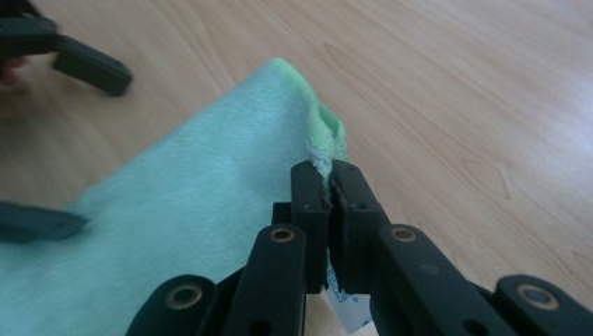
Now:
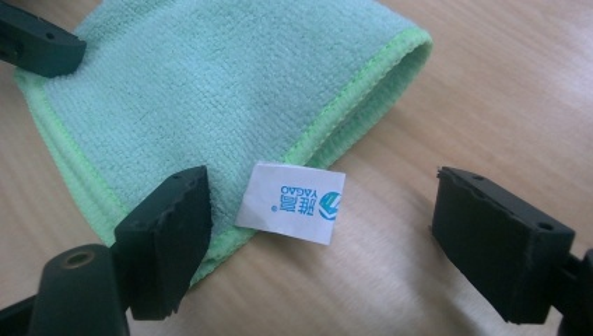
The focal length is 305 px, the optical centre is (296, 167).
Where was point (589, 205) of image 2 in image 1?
out of view
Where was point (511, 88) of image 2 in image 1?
out of view
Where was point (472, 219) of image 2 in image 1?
on the gripper
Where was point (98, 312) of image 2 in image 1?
on the gripper
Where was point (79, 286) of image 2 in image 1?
on the gripper
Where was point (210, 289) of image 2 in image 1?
out of view
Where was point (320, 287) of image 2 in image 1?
out of view
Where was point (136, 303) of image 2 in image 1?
on the gripper
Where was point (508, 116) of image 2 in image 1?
out of view
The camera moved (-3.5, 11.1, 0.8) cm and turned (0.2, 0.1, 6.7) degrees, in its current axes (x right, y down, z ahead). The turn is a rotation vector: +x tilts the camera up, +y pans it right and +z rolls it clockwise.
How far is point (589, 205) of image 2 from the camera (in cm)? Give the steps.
In image 1: out of view, so can't triangulate
Depth by eye ~ 10.3 cm
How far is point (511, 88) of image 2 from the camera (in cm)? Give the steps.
In image 1: out of view, so can't triangulate
Depth by eye ~ 12.7 cm
